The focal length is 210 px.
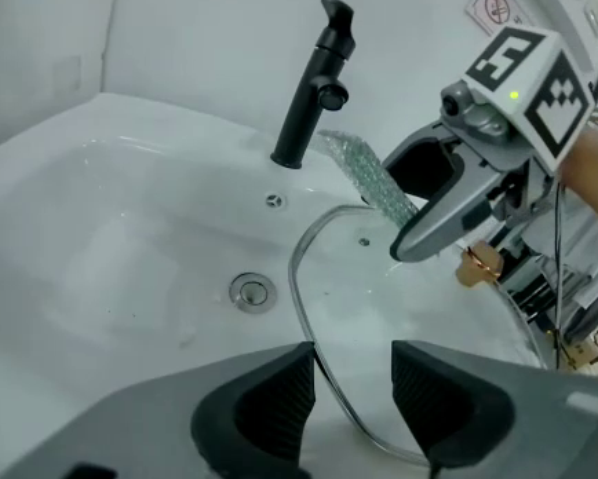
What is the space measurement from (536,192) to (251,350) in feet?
1.034

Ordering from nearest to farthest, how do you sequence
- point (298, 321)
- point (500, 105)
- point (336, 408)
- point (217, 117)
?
point (500, 105) < point (336, 408) < point (298, 321) < point (217, 117)

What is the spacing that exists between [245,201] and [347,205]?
13.6cm

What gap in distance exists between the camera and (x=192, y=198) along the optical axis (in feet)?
0.923

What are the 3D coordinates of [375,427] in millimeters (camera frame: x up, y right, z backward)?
(-238, 81, -193)

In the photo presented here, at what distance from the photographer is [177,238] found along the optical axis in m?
0.294

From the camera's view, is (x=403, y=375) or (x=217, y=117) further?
(x=217, y=117)

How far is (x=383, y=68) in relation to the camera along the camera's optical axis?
0.892 ft

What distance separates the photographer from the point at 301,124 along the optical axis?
0.248 metres

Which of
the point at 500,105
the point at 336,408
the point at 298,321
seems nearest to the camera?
the point at 500,105

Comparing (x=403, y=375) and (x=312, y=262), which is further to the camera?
(x=312, y=262)

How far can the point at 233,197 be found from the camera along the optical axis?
279 mm

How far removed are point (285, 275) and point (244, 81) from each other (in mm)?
315

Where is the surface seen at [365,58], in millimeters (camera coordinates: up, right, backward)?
(301, 91, -267)

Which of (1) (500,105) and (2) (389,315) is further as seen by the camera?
(2) (389,315)

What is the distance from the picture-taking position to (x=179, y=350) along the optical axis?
0.214 metres

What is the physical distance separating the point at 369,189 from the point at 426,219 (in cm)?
4.5

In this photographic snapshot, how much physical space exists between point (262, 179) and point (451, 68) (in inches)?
15.26

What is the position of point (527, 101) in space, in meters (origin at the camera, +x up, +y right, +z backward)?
(0.078, 0.115, -0.055)

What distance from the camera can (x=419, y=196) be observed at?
0.659ft

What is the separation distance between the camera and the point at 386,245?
1.036ft

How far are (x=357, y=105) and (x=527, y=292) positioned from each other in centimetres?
233.8

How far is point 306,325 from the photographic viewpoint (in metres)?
0.269
